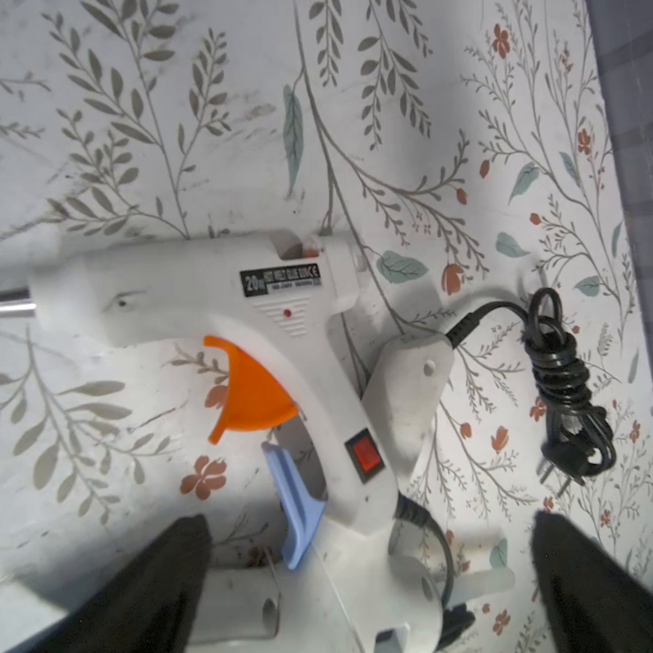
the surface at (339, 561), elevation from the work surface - 0.040 meters
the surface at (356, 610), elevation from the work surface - 0.042 meters
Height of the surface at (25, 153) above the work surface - 0.000 meters
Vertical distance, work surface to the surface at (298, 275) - 0.019 meters
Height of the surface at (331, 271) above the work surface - 0.016 meters
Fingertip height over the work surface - 0.077 meters
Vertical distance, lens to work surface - 0.155 meters
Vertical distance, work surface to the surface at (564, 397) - 0.021 meters
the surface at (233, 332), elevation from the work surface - 0.024 meters
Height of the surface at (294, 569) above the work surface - 0.027 meters
